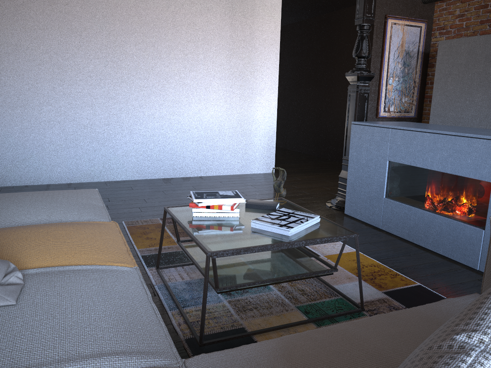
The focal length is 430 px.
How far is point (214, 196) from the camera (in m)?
2.306
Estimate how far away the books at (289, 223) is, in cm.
213.7
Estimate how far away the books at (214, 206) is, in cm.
230.0
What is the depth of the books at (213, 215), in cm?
233.3
